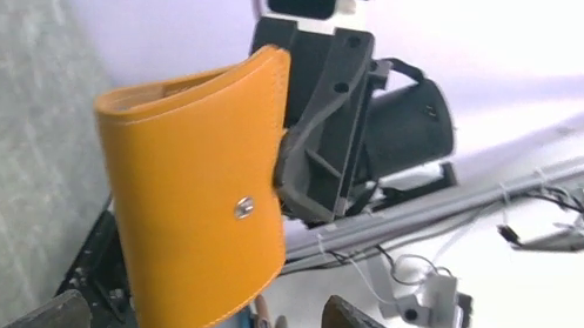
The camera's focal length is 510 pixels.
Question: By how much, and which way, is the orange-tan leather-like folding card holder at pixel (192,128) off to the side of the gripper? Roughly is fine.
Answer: left: 4 millimetres

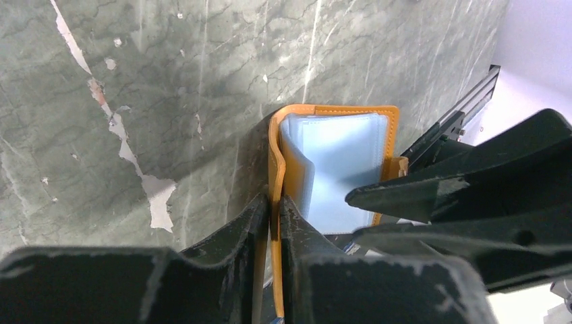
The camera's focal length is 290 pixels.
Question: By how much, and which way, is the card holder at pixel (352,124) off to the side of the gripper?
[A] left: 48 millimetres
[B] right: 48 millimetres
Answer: B

